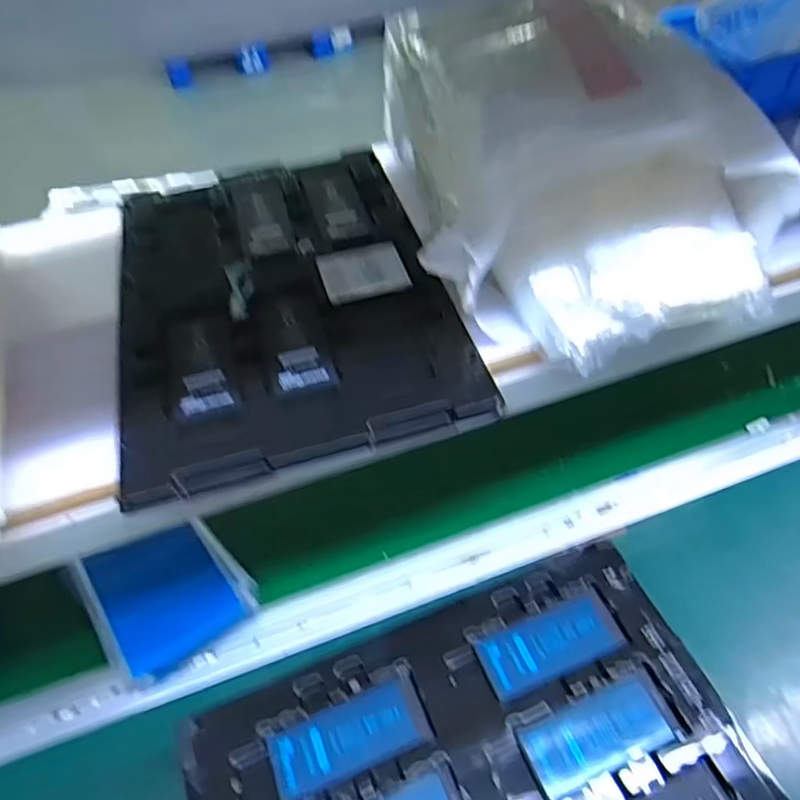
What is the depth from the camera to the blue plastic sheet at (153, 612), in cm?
52.0
